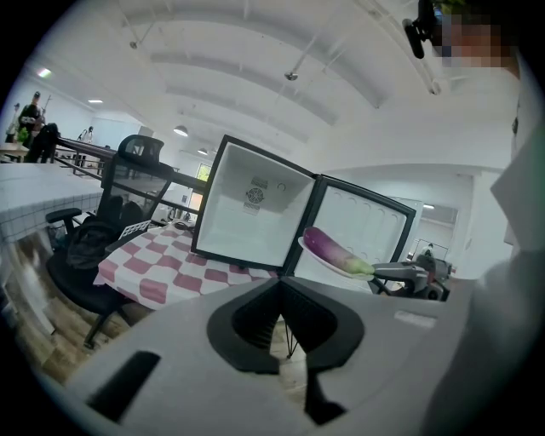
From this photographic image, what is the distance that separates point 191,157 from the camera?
5005mm

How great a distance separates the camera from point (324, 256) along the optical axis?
0.191 m

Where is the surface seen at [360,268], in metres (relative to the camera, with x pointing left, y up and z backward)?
(-0.120, -0.073, -0.155)

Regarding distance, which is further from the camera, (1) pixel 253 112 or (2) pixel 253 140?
(2) pixel 253 140

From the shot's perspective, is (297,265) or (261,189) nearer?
(297,265)

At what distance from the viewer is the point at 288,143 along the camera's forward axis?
14.176 ft

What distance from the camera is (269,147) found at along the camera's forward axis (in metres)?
4.658

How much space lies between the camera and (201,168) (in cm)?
526.5

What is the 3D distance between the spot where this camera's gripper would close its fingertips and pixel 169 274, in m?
0.440

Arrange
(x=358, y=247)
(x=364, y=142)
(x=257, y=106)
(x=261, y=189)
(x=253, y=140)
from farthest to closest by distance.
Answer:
(x=253, y=140) > (x=257, y=106) > (x=364, y=142) > (x=261, y=189) > (x=358, y=247)

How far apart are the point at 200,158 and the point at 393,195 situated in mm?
7314

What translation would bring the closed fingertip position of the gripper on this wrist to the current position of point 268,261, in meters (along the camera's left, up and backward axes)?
(0.042, -0.161, -0.481)

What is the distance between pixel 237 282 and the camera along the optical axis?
447 mm

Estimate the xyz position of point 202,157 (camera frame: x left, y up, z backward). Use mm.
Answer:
(3376, 2708, -5140)

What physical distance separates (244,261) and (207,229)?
0.750 feet

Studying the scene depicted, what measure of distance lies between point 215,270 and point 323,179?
570 millimetres

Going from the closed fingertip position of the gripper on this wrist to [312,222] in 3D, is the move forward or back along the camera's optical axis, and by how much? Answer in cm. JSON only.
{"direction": "forward", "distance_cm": 40.3}

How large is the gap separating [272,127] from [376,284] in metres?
4.757

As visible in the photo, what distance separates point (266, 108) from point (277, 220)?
3.947 metres

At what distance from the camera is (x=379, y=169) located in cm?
184.4

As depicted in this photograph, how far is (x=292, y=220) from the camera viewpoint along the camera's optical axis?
2.054 feet

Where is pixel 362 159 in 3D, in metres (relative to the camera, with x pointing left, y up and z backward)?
(-1.643, 1.090, -2.063)

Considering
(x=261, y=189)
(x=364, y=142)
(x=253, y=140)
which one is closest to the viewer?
(x=261, y=189)

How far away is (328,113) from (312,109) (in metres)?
0.445

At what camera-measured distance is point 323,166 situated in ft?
10.446

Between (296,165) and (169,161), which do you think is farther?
(169,161)

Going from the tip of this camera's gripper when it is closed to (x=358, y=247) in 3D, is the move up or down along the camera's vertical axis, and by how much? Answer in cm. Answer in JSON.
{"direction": "down", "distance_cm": 6.9}
